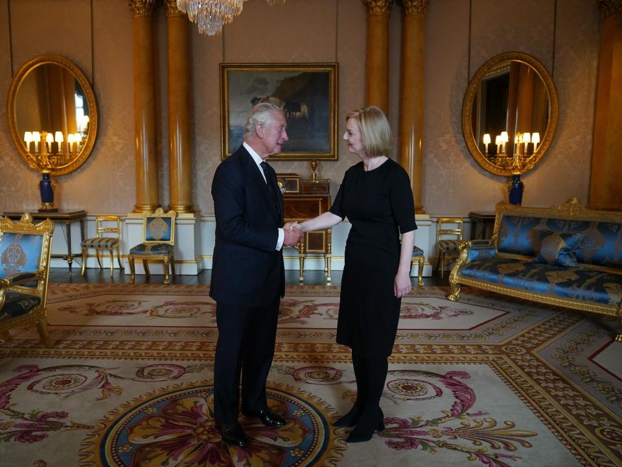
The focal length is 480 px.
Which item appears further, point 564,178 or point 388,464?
point 564,178

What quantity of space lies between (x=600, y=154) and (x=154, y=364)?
631cm

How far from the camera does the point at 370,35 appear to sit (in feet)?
21.3

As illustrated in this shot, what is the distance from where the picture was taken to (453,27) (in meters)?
6.66

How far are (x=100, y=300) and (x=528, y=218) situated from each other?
468 centimetres

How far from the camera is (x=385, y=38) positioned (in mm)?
6453

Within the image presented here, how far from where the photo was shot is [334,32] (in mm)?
6715

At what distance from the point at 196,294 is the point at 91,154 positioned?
3.11 metres

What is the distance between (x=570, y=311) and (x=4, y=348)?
501cm

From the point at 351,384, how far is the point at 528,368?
1.27 metres

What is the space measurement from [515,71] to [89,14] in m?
6.05

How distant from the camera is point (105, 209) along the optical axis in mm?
7086

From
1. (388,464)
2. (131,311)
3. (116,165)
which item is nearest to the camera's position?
(388,464)

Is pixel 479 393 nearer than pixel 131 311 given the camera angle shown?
Yes

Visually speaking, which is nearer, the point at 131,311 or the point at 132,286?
the point at 131,311

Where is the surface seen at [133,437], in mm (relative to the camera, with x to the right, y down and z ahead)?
(-875, 1006, 2371)

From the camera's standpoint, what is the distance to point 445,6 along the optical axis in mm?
6637

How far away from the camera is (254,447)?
2.28 meters

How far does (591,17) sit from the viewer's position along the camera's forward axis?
6586 mm

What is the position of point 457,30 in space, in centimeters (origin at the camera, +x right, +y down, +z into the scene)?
(204, -282, 666)

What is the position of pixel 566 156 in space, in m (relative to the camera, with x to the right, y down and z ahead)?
(3.60, -1.08, 6.77)

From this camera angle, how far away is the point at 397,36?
666 centimetres

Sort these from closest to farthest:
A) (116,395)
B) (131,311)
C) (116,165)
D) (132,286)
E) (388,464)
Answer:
(388,464) → (116,395) → (131,311) → (132,286) → (116,165)
